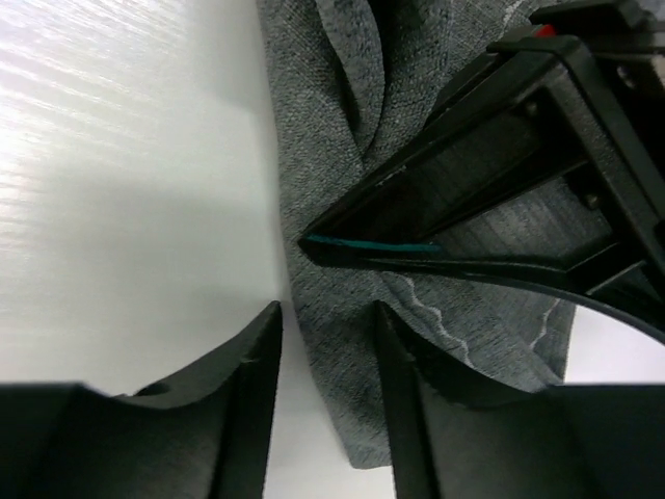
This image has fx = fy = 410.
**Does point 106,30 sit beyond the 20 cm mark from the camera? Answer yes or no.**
No

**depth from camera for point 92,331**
12.1 cm

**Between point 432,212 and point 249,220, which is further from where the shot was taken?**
Point 249,220

